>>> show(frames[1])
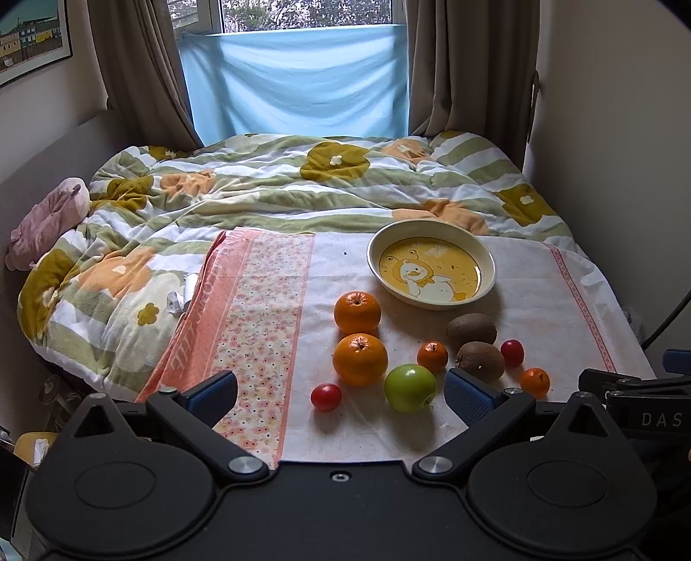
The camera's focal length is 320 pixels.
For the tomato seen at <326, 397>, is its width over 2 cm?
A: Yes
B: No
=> A
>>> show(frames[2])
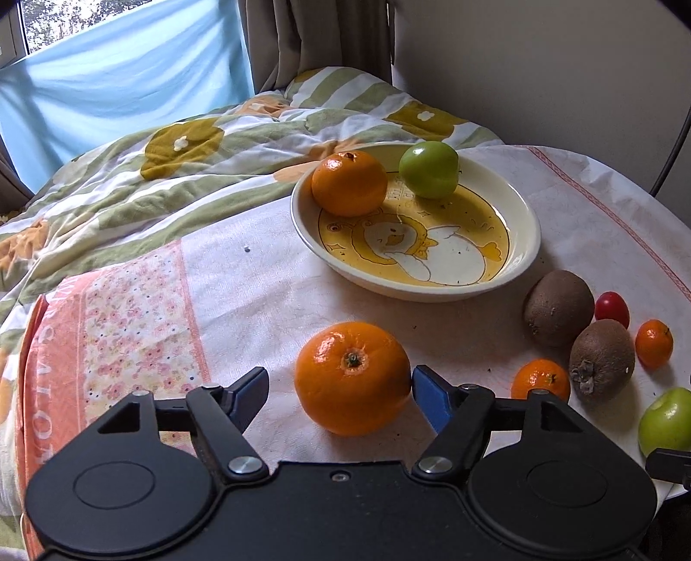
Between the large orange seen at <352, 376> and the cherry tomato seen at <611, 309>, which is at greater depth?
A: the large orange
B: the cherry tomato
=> B
